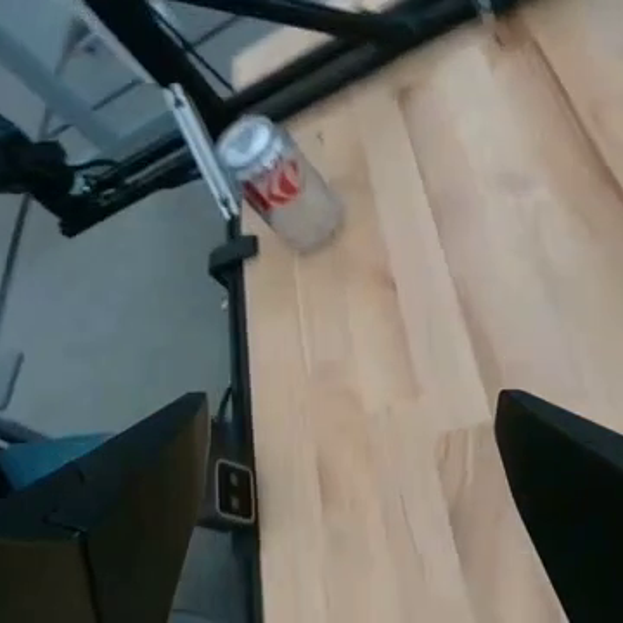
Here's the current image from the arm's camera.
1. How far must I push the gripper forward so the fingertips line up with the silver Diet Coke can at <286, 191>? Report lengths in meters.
Projected onto the approach axis, the distance from the fingertips to the silver Diet Coke can at <286, 191> comes to 0.387 meters.
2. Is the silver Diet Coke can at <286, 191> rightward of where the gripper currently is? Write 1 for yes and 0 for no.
0
